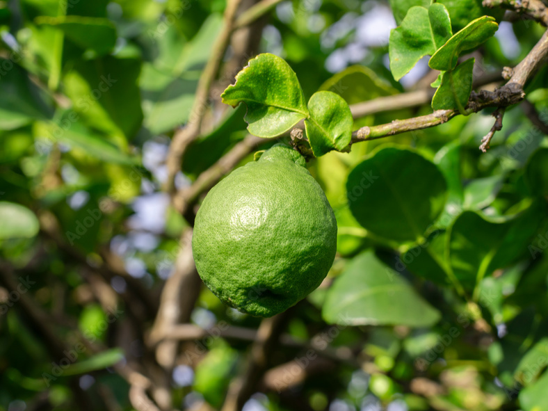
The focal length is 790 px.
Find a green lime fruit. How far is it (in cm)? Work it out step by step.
Location: (265, 235)
Endpoints: (243, 311), (290, 149)
Apparent size = √((290 - 243)² + (311 - 149)²) = 169 px
Physical size ≈ 5.9 cm
Depth = focal length · physical size / apparent size = 790 · 5.9 / 169 = 27.6 cm
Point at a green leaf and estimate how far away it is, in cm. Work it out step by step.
Location: (175, 76)
Endpoints: (150, 131), (210, 15)
Apparent size = √((210 - 150)² + (131 - 15)²) = 131 px
Physical size ≈ 7.7 cm
Depth = focal length · physical size / apparent size = 790 · 7.7 / 131 = 46.4 cm
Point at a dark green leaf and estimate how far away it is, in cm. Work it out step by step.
Location: (375, 297)
Endpoints: (332, 287), (439, 313)
Apparent size = √((439 - 332)² + (313 - 287)²) = 110 px
Physical size ≈ 5.2 cm
Depth = focal length · physical size / apparent size = 790 · 5.2 / 110 = 37.3 cm
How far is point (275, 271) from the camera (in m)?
0.273
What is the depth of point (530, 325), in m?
0.390
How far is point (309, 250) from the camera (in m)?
0.273
